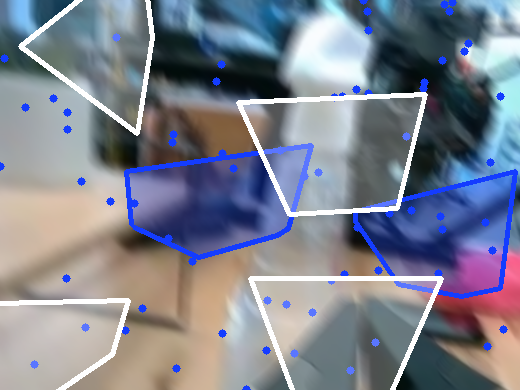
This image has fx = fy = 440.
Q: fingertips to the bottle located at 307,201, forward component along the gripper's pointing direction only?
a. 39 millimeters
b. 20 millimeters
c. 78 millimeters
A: c. 78 millimeters
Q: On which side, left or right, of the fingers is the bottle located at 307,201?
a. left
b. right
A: a. left
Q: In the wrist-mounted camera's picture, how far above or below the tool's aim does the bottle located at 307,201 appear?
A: up 11 millimeters
